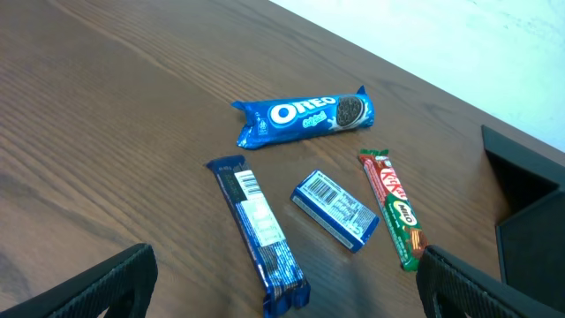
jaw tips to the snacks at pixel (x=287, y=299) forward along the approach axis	7 centimeters.
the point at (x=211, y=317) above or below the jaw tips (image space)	Below.
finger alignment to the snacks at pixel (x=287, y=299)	Right by 0 centimeters, then down by 11 centimeters.
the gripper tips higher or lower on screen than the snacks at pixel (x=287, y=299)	Higher.
